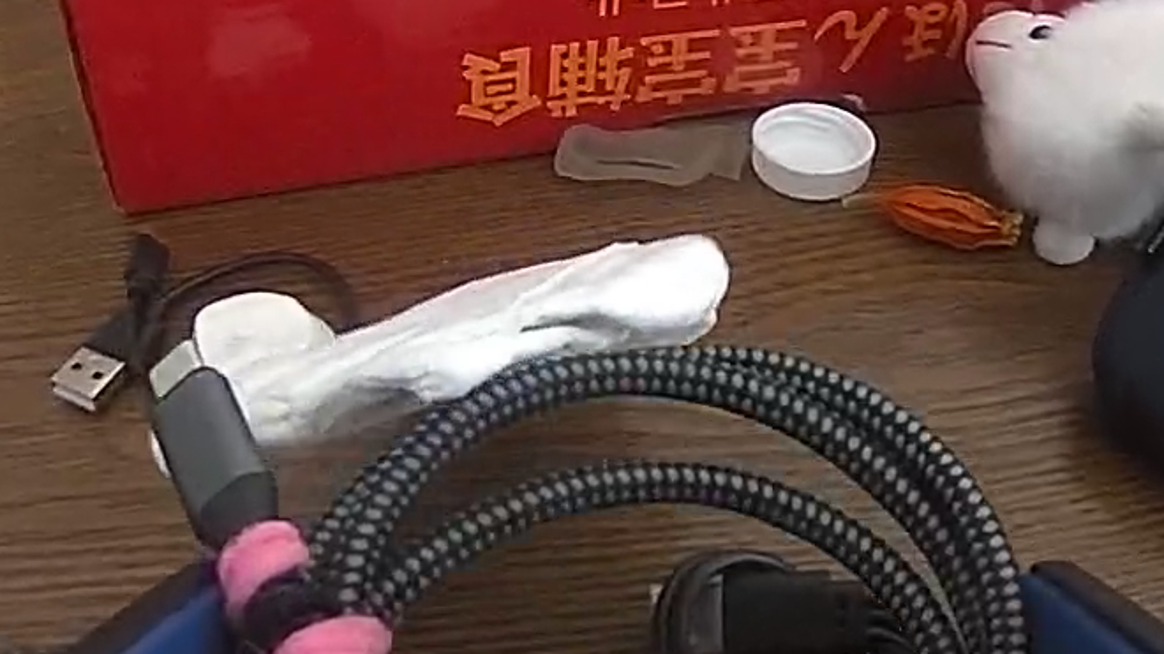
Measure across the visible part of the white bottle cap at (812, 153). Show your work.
True size ≈ 3.1 cm
Edges: (750, 153), (875, 153)
Size in the image = 875 − 750 = 125 px
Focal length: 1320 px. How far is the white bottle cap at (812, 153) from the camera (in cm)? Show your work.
Distance from the camera = focal length × true size ÷ size in the image = 1320 × 3.1 ÷ 125 = 32.7 cm
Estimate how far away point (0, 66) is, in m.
0.362
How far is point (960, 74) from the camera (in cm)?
34.3
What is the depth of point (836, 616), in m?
0.207
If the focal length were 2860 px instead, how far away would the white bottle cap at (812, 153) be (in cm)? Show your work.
Distance from the camera = focal length × true size ÷ size in the image = 2860 × 3.1 ÷ 125 = 70.9 cm
